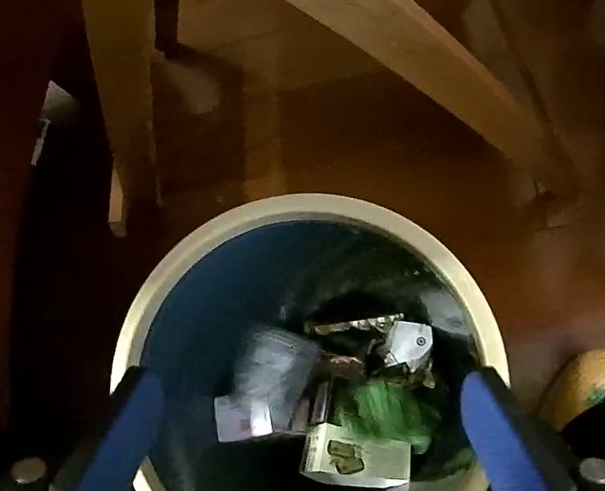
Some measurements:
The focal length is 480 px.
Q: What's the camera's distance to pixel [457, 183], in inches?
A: around 20.1 inches
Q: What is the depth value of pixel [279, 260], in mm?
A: around 351 millimetres
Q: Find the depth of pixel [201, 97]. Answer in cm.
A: around 64.9 centimetres
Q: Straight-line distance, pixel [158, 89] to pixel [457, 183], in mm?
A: around 459 millimetres
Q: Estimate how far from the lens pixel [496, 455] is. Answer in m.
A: around 0.090 metres
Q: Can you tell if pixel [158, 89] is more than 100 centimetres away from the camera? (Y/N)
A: N
